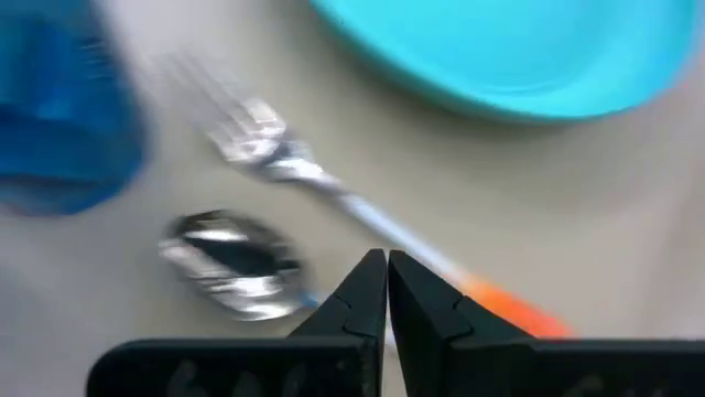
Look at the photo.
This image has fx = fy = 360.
how long is the thing, the spoon
(Unit: centimetres) Digits only.
5.7

Could you tell me the width of the spoon? (Unit: centimetres) Digits only.
3.3

How far is the spoon seen at x=230, y=265 located from the fork seen at x=297, y=171? (Unit: centimetres) Digits only.
4.6

